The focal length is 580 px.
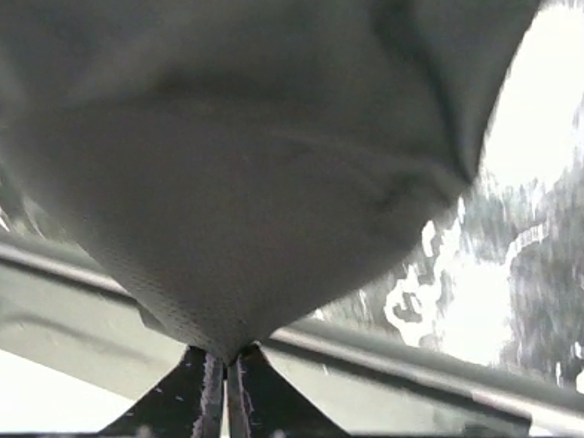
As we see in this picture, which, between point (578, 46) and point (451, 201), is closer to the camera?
point (578, 46)

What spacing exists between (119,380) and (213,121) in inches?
11.91

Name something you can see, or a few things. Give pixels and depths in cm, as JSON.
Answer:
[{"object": "cloth", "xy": [196, 112], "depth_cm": 25.2}]

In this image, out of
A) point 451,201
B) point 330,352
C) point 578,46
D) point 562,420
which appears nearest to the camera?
point 578,46

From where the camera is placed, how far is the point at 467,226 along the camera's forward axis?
0.888 ft

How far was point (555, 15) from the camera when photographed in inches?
8.36

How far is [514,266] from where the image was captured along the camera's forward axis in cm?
27.3

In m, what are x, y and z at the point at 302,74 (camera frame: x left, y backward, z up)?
(-0.004, -0.244, 0.059)

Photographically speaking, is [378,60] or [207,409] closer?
[207,409]

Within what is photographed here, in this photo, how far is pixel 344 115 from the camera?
0.245 m

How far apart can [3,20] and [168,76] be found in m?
0.097

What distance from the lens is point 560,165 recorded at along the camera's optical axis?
0.240 meters

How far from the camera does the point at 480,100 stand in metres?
0.236

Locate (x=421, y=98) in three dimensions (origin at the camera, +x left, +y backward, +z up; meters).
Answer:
(-0.050, -0.238, 0.047)

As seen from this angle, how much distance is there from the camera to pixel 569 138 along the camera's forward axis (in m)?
0.233

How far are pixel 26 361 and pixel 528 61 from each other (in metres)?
0.487

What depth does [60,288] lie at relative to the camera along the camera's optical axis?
0.426 meters

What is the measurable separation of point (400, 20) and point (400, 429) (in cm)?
25.3
